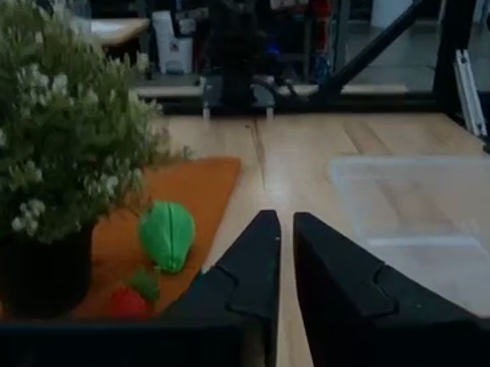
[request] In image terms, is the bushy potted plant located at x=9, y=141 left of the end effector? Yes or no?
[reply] yes
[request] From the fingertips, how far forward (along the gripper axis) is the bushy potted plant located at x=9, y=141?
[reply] 11.3 centimetres
